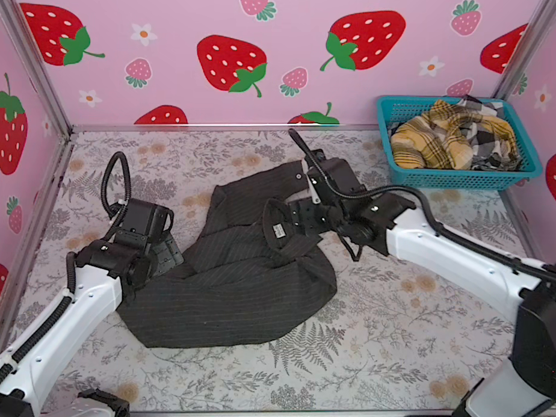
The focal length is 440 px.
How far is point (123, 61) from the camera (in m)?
1.112
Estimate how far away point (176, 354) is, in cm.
84.9
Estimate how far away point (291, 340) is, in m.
0.868
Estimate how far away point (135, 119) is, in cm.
125.4
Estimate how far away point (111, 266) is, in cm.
57.0
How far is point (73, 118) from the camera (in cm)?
124.8
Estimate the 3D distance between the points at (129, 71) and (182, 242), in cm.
46.5
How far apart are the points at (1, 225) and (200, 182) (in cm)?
46.4
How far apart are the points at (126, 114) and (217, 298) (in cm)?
61.1
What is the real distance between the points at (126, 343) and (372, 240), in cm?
54.0
